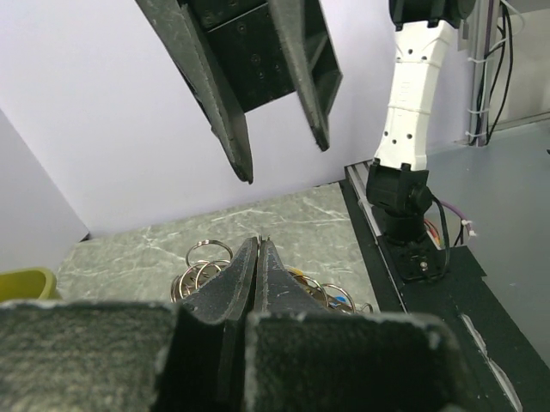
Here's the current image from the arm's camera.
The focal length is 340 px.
[request] Let me know the depth of point (143, 211).
[reply] 890 mm
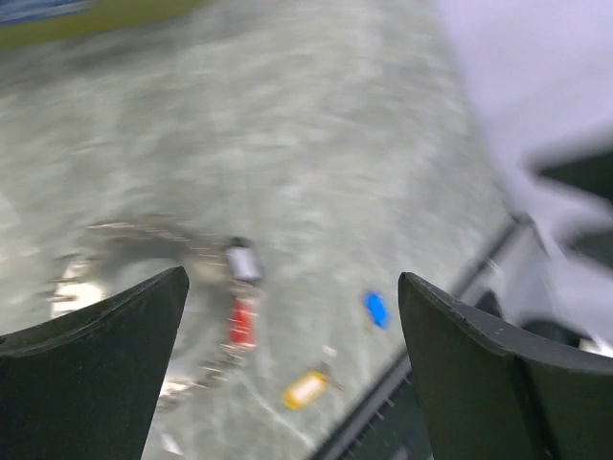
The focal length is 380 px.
[request] Let me know the depth of point (22, 21).
[reply] 224 mm
